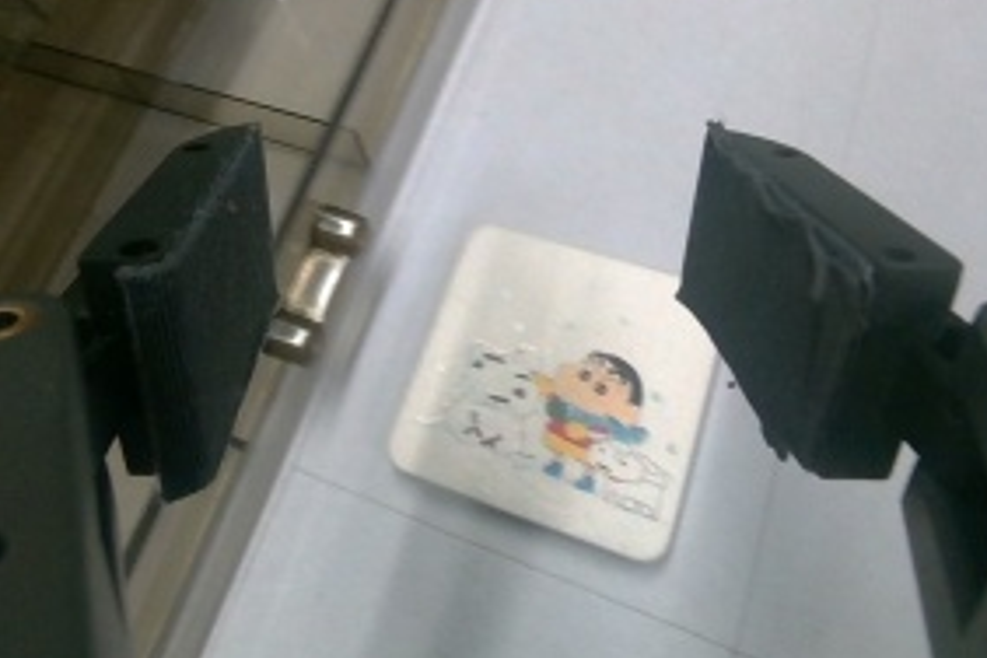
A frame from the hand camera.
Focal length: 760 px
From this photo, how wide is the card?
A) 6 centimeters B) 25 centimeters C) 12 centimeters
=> A)
